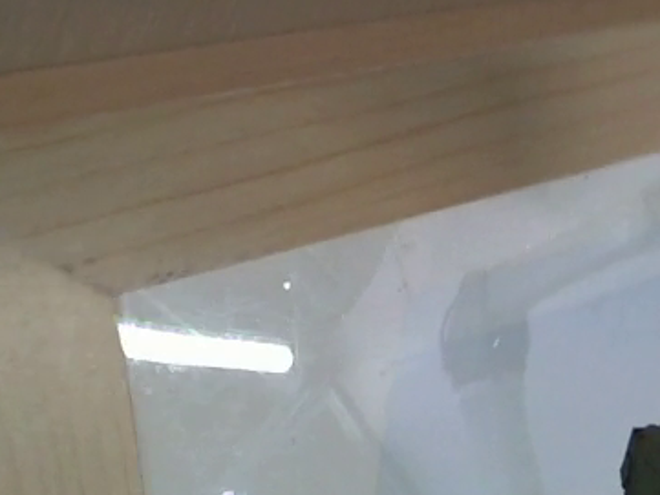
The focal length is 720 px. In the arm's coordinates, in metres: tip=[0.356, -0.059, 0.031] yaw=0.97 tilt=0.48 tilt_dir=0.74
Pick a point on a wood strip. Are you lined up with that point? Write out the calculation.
Wood strip: pixel (139, 198)
Spot straight below the gripper: (238, 375)
Error right in the image: about -0.013 m
Error up in the image: about 0.042 m
Image right, in the arm's axes = (cos(yaw), sin(yaw)) = (cos(0.97), sin(0.97)) = (0.565, 0.825)
Image up, in the arm's axes = (-sin(yaw), cos(yaw)) = (-0.825, 0.565)
Move = error right * image right + error up * image up = -0.013 * (0.565, 0.825) + 0.042 * (-0.825, 0.565) = (-0.042, 0.013) m
New position = tip + move = (0.356, -0.059) + (-0.042, 0.013) = (0.314, -0.046) m
Length of the move = sqrt((-0.042)^2 + 0.013^2) = 0.044 m
Lined up (within 0.02 m)? 0.044 >= 0.02, so no
